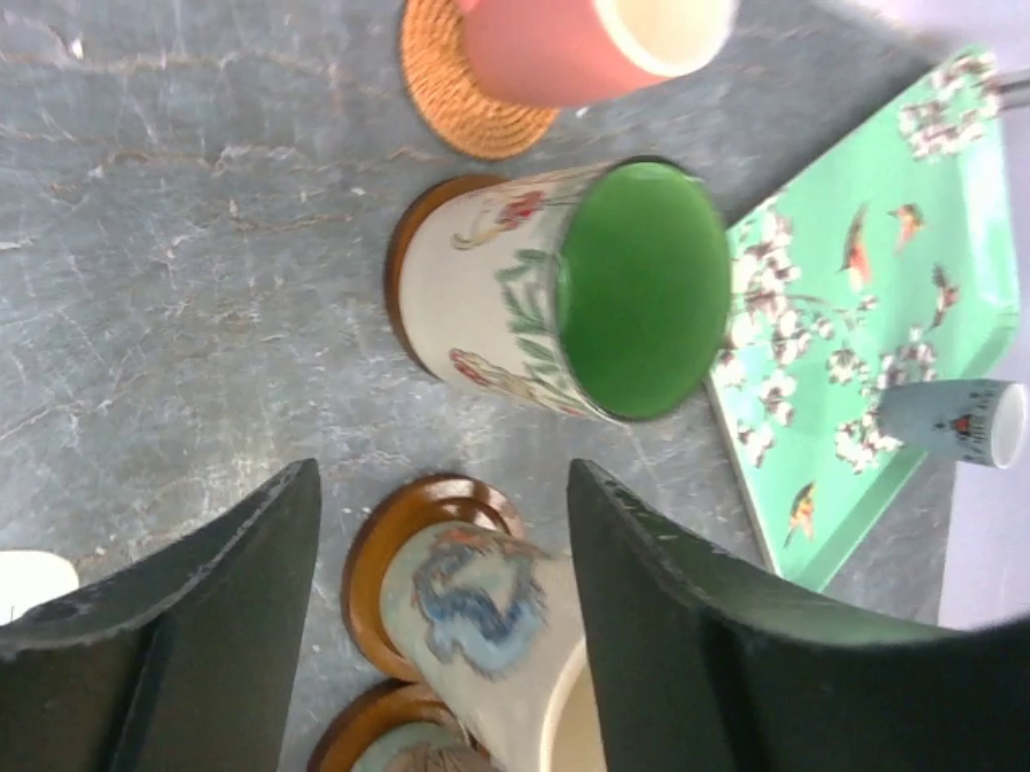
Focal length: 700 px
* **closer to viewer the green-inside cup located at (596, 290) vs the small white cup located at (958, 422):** The green-inside cup.
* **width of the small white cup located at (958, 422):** 2.3 in.
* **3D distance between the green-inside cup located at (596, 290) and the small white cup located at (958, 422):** 16.6 in.
